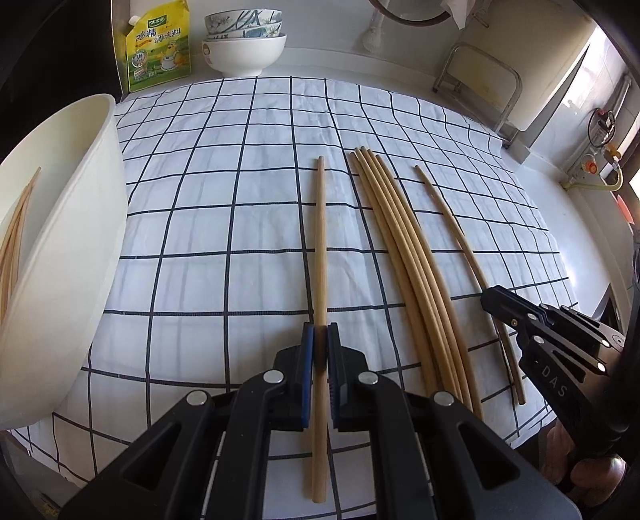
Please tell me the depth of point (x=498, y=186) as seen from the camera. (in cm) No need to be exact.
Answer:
around 25 centimeters
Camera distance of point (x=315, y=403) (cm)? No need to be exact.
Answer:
around 11 centimeters
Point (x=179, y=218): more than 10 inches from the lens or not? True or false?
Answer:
false
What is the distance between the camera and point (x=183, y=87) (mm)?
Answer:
around 231 millimeters
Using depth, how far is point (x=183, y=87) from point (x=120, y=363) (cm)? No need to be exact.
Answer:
around 34 centimeters
